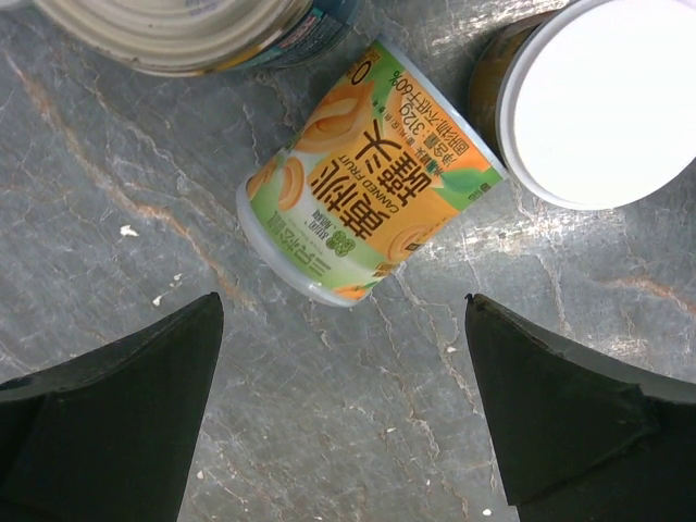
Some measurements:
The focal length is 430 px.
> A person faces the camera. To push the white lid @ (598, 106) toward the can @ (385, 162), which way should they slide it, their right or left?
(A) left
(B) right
B
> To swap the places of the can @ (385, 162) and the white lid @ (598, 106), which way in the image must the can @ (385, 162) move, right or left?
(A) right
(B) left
A
